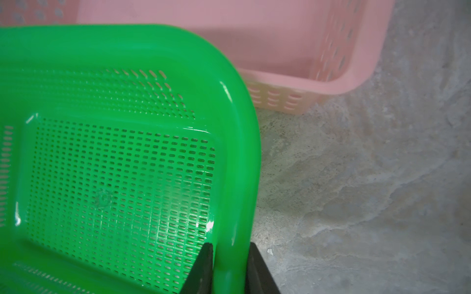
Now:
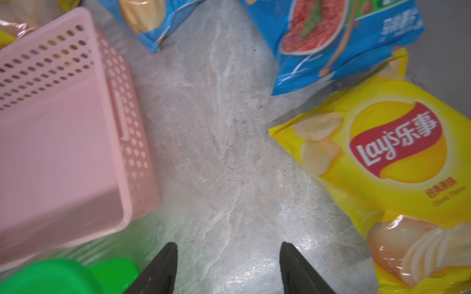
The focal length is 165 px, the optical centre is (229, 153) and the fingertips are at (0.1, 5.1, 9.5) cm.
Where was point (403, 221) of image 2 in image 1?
out of view
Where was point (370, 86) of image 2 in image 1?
out of view
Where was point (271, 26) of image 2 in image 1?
out of view
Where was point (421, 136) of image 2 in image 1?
out of view
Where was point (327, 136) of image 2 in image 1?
out of view
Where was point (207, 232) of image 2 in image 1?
[347, 187]
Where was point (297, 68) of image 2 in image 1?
out of view
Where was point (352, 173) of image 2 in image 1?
out of view
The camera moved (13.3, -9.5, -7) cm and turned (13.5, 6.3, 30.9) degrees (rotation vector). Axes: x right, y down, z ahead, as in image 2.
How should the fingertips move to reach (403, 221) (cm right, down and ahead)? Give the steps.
Same point in image 1: out of view, so can't triangulate
Depth ≈ 13.5 cm
Right of the camera ≈ 14.4 cm
Down from the camera ≈ 5.2 cm
Offset = (right, down, depth) - fingertips = (14.4, 5.2, 13.5) - (0.1, 5.1, 9.5) = (14.3, 0.1, 4.0) cm
If I closed now, would that point be between the fingertips? no
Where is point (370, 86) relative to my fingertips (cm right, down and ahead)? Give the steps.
Same point in image 1: out of view, so can't triangulate
Depth ≈ 17.1 cm
Right of the camera ≈ 14.7 cm
Down from the camera ≈ -6.6 cm
Offset = (right, down, depth) - fingertips = (14.7, -6.6, 17.1) - (0.1, 5.1, 9.5) = (14.6, -11.7, 7.6) cm
If I closed now, would that point be between the fingertips? no
